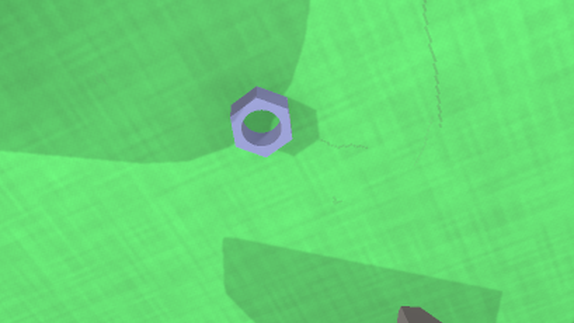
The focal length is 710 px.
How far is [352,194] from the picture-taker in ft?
0.574

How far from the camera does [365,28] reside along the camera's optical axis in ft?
0.509

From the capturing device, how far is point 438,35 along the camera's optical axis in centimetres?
15.7

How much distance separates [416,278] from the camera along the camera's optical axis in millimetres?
188

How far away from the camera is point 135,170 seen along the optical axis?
6.69 inches

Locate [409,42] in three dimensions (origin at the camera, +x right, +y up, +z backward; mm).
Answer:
(26, 26, -157)

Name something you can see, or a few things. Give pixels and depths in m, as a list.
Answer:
- nut (263, 139): 0.163 m

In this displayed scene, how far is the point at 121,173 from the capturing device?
170mm

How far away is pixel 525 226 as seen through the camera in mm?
181

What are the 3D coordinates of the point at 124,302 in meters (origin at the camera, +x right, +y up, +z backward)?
(-0.044, -0.038, -0.189)

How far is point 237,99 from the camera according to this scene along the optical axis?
0.531 feet
